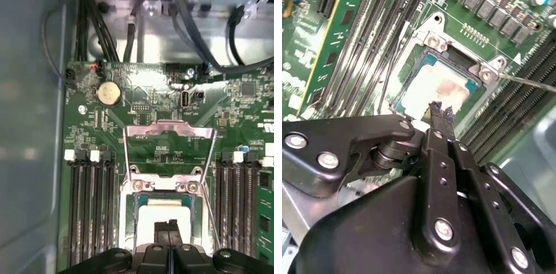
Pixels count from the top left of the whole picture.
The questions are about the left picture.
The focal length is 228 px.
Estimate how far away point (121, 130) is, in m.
0.20
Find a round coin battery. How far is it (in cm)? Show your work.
Position in the image: (109, 93)
Edge pixels: (100, 84), (118, 103)
Size in pixels = √((118 - 100)² + (103 - 84)²) = 26 px
True size ≈ 2.3 cm
Depth = focal length · true size / size in pixels = 228 · 2.3 / 26 = 20.2 cm
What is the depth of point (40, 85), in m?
0.16
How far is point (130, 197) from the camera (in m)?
0.19
